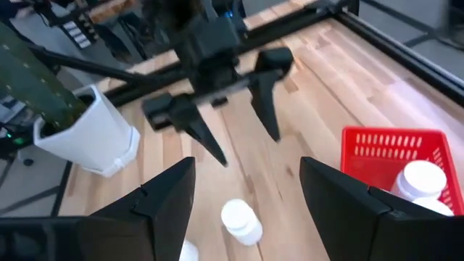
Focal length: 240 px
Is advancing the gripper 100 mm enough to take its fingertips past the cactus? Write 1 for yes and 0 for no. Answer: 0
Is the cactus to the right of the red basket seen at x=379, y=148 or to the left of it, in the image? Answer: left
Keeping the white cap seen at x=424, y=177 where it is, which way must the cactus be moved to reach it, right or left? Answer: right
